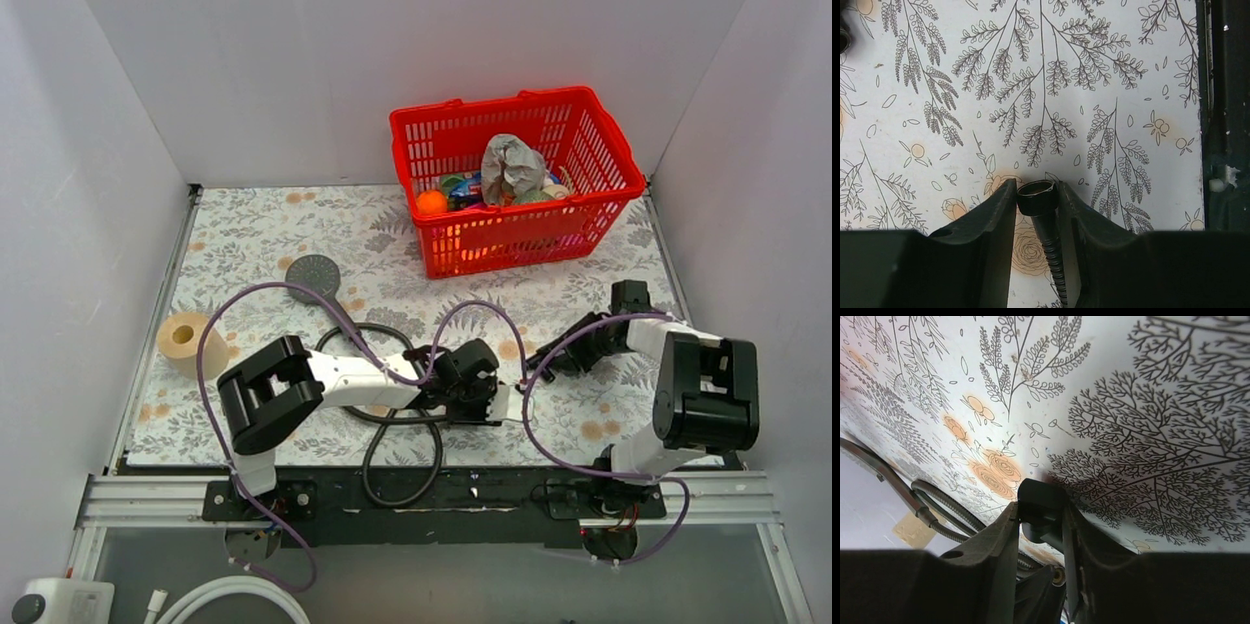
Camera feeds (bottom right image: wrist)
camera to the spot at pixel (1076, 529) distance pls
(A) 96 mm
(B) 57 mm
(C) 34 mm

A

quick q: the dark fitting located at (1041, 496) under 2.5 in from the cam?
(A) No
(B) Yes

A

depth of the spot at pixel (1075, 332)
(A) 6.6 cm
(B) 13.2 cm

A

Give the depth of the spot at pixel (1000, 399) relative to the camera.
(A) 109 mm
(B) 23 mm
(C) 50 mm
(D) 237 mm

A

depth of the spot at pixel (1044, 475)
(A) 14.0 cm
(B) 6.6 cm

A

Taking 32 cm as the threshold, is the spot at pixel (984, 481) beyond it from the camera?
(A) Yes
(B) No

B

